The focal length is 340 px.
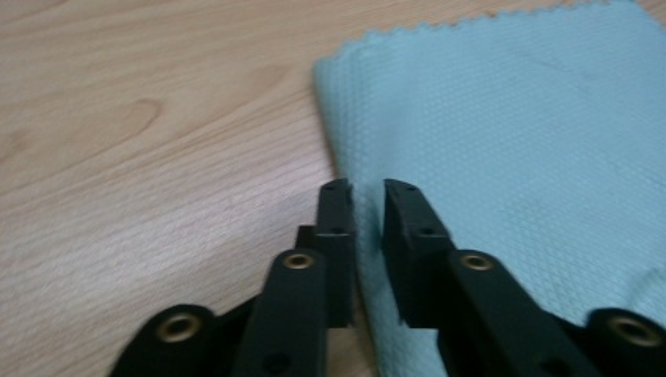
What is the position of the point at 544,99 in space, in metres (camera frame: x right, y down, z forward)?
(0.094, -0.040, 0.151)

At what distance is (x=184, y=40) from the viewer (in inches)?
5.43

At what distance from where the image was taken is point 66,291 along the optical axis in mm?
95

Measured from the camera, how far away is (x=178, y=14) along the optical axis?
14.3cm

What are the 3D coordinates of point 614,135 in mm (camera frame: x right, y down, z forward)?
(129, -24, 155)

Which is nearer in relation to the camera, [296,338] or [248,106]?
[296,338]

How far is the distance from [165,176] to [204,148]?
0.016m

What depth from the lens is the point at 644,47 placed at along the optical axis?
18.7 cm

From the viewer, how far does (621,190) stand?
0.142m

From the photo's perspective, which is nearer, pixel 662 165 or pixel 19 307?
pixel 19 307

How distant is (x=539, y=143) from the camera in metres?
0.132

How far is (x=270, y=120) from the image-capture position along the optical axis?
0.129 m

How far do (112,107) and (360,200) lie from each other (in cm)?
9.4

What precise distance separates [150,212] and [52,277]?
0.030 m

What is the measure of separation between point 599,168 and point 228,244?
154mm

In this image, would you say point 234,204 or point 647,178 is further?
point 647,178

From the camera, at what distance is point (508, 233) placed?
107 mm

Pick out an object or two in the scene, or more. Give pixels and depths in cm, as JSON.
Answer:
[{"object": "cloth", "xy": [503, 134], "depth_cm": 12.5}]
